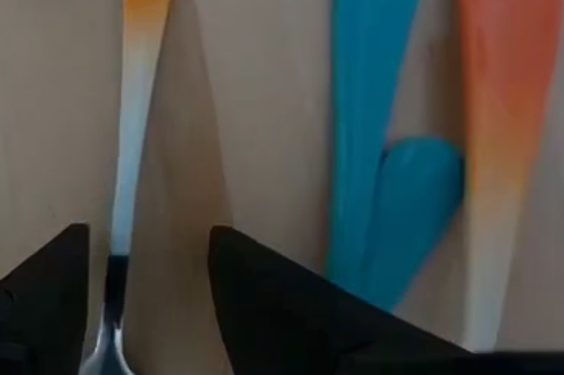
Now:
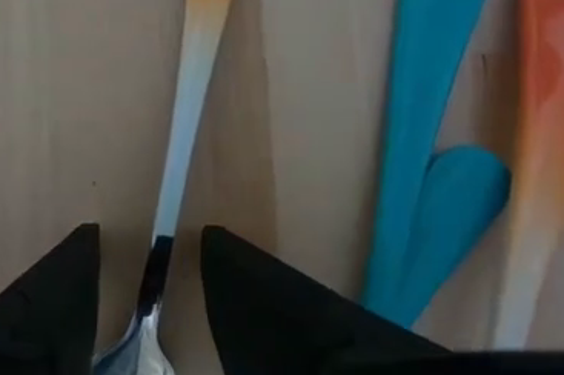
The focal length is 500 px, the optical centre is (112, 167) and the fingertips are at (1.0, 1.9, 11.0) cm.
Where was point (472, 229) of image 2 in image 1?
[435, 222]
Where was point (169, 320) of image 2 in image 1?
[133, 337]
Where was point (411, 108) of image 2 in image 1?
[356, 104]
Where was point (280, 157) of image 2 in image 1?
[230, 165]
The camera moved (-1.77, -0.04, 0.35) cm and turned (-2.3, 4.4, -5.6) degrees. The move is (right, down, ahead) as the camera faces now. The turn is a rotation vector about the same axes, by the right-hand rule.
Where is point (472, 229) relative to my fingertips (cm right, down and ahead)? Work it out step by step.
In image 1: (435, 222)
Lens distortion: small
With the camera's turn undone = (435, 222) rotated by (2.3, -4.4, 5.6) degrees = (376, 228)
Parallax in x = 376 - 472 = -96 px
Pixels from centre = 376 - 112 = 264 px
Depth = (focal length * move right - pixels from centre * move ahead) / parallax = (500 * (-1.77) - 264 * 0.35) / (-96) = (-885 - 92.4) / (-96) = -977.4 / (-96) = 10.2 cm
Right of the camera: about 7.5 cm
Down from the camera: about 1.3 cm
From the fingertips = (right, down, depth) - fingertips = (7.5, 1.3, 10.2) - (1.0, 1.9, 11.0) = (6.5, -0.6, -0.8) cm
Between the fingers? no
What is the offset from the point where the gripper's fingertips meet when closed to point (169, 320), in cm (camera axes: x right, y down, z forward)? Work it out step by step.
In image 1: (133, 337)
Lens distortion: small
With the camera's turn undone = (133, 337) rotated by (2.3, -4.4, 5.6) degrees = (79, 314)
Parallax in x = 79 - 169 = -90 px
Pixels from centre = 79 - 112 = -33 px
Depth = (focal length * move right - pixels from centre * move ahead) / parallax = (500 * (-1.77) - (-33) * 0.35) / (-90) = (-885 - (-11.55)) / (-90) = -873.45 / (-90) = 9.7 cm
Right of the camera = (x - centre x) * depth / focal length = (169 - 112) * 9.7 / 500 = 1.1 cm
Down from the camera = (y - centre y) * depth / focal length = (320 - 167) * 9.7 / 500 = 3.0 cm
From the fingertips = (right, down, depth) - fingertips = (1.1, 3.0, 9.7) - (1.0, 1.9, 11.0) = (0.1, 1.1, -1.3) cm
Between the fingers? yes
